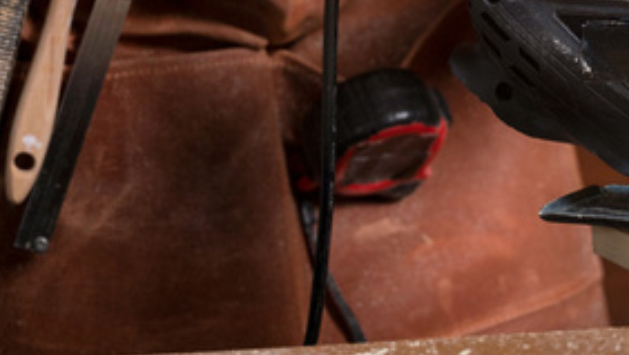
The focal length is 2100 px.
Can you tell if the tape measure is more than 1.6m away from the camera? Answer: No
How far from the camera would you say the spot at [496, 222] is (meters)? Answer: 0.974m
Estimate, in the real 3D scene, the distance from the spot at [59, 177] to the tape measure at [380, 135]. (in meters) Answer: 0.136m
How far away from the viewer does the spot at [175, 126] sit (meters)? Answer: 0.917m
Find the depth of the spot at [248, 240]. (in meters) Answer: 0.918m
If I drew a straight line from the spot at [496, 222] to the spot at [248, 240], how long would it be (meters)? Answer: 0.123m
